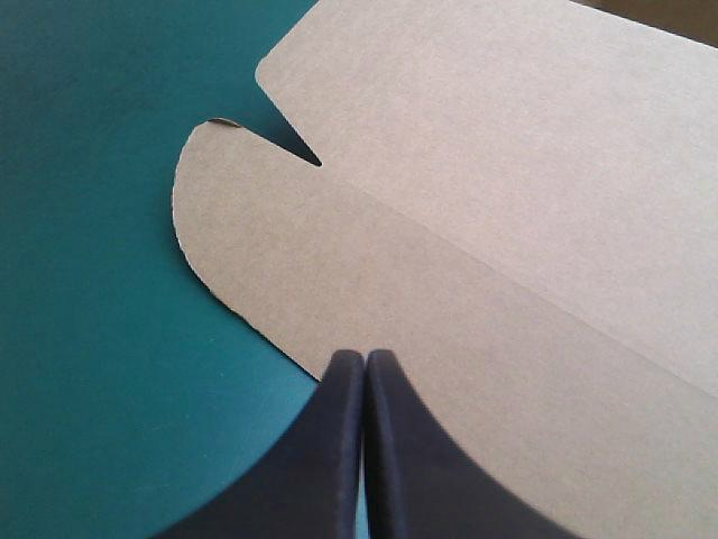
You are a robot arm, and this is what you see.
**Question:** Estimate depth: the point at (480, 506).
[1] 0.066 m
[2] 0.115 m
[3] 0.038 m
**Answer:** 1

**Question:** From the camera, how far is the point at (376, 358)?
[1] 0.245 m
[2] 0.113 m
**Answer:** 2

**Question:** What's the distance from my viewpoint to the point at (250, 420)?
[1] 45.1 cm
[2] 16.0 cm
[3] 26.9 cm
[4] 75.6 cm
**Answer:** 3

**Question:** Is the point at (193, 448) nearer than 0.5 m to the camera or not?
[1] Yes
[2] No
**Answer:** 1

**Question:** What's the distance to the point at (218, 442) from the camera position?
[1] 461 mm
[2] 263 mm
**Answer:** 2

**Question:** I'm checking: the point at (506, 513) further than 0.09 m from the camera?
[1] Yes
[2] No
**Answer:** 2

